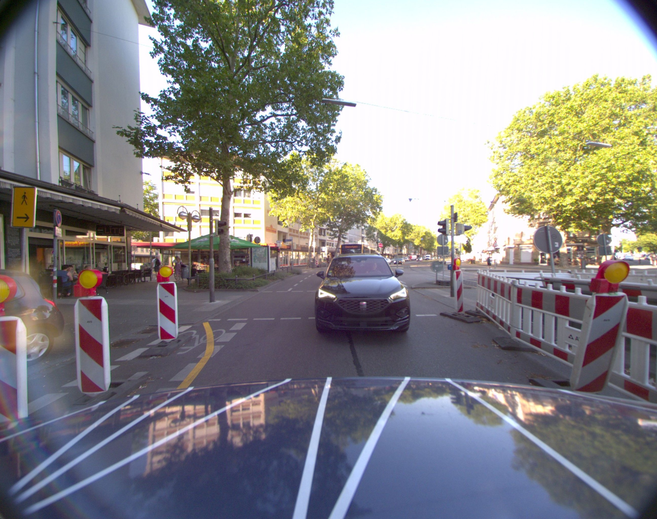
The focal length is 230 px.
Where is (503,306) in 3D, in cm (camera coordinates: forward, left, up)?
(421, -317, -80)

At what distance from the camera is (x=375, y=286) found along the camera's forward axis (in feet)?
15.5

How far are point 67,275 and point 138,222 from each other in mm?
4427

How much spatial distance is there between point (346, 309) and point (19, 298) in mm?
4892

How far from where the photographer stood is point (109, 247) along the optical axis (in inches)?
548

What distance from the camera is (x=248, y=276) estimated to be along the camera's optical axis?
12.4 metres

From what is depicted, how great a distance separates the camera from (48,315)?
3805 millimetres

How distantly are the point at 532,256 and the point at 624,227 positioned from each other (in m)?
11.1

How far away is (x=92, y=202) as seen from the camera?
7885 mm

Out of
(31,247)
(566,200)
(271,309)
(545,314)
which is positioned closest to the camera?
(545,314)

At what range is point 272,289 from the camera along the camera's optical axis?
1201 cm

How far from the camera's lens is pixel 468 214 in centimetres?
5343

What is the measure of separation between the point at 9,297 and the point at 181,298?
22.4ft

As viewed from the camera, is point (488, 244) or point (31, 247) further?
point (488, 244)

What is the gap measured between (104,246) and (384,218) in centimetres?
6917

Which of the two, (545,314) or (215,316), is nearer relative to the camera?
(545,314)

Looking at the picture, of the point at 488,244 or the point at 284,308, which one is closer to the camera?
the point at 284,308

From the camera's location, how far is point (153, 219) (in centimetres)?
1190

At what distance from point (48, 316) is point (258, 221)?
30097 millimetres

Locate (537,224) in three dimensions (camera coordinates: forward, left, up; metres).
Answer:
(39.65, -35.70, 6.53)

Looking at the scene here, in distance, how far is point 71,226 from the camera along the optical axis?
10839mm

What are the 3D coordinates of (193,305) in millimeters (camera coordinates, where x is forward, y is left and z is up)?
(8391, 4978, -1577)

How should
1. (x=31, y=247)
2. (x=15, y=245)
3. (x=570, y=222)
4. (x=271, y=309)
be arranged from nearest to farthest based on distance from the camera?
(x=271, y=309) → (x=15, y=245) → (x=31, y=247) → (x=570, y=222)
